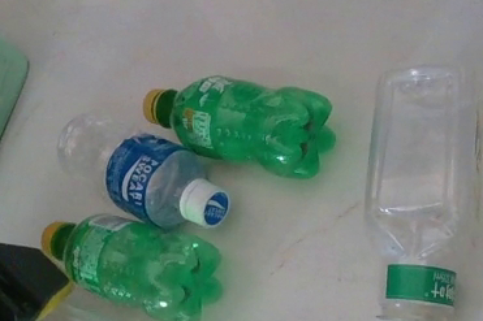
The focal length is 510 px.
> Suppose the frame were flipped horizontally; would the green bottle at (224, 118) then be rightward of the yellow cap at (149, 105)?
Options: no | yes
no
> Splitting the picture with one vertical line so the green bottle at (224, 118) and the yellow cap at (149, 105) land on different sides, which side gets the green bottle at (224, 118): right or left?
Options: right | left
right
